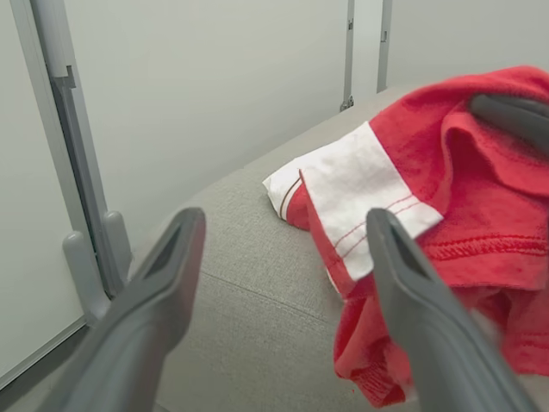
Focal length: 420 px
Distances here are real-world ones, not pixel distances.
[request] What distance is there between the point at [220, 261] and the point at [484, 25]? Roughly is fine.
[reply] It's about 958 mm.
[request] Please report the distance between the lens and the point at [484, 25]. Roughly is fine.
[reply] The camera is 1009 mm from the point at [484, 25].
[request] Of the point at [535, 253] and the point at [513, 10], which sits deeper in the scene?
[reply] The point at [513, 10] is further.
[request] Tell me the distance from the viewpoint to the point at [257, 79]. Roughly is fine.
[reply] Around 1059 mm.
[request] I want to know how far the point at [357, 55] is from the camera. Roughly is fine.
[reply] The camera is 1381 mm from the point at [357, 55].
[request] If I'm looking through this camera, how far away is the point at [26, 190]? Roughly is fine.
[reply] The camera is 635 mm from the point at [26, 190].
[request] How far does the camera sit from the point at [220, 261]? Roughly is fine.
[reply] Its depth is about 452 mm.
